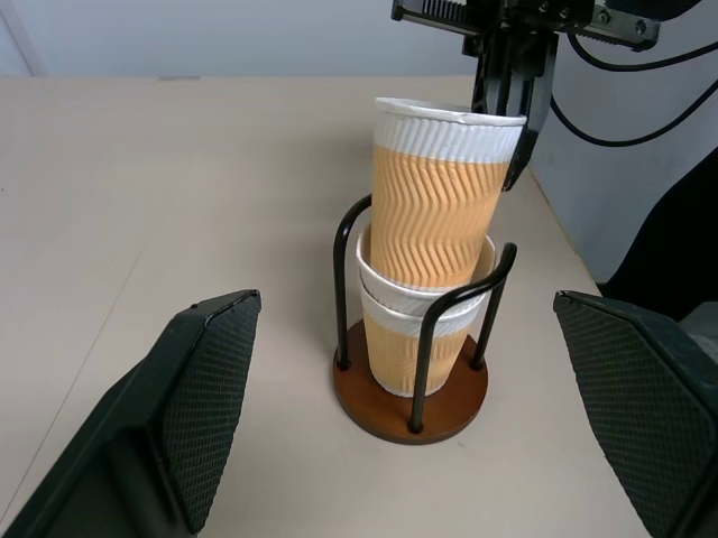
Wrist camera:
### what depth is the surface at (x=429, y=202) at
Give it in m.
~0.187 meters

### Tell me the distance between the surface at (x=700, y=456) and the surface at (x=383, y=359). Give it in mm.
~201 millimeters

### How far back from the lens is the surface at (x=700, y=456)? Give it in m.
~0.060 meters

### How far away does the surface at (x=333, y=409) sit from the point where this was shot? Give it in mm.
~286 millimeters

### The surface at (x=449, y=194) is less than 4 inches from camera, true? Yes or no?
no

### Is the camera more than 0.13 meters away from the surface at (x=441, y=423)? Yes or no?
yes

